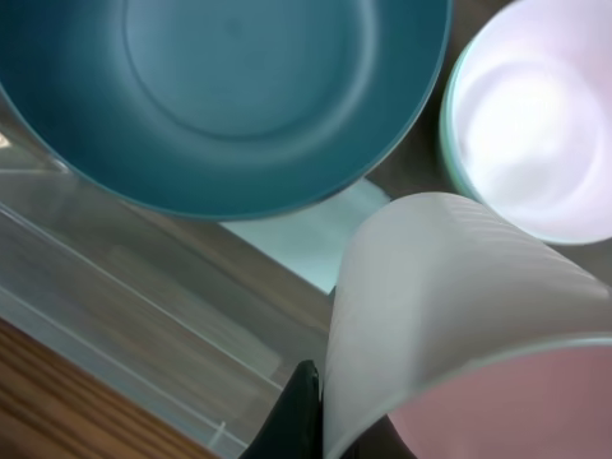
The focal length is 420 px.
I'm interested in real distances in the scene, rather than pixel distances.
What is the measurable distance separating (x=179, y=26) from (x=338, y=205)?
132 mm

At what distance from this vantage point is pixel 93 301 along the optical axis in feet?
0.834

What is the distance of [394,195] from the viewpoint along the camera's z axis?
0.821 ft

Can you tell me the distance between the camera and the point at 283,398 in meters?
0.073

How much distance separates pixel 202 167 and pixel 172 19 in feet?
0.272

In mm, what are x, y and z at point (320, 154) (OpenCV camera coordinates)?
(8, -39, 216)

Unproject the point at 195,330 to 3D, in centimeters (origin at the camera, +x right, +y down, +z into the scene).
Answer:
(-6.6, 6.1, 25.5)

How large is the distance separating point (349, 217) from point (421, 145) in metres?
0.062

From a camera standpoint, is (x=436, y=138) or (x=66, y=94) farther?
(x=436, y=138)

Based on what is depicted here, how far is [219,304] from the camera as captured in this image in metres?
0.254

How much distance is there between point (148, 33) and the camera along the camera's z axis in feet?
0.740

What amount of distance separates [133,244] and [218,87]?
10.5 cm

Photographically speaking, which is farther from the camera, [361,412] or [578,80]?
[578,80]

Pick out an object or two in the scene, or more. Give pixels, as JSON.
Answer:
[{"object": "pale cup", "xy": [480, 333]}]

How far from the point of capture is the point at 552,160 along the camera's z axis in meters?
0.228

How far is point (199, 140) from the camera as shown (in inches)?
8.89

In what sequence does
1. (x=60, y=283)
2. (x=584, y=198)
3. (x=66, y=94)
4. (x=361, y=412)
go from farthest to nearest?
(x=60, y=283)
(x=584, y=198)
(x=66, y=94)
(x=361, y=412)

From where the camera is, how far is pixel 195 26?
8.94 inches
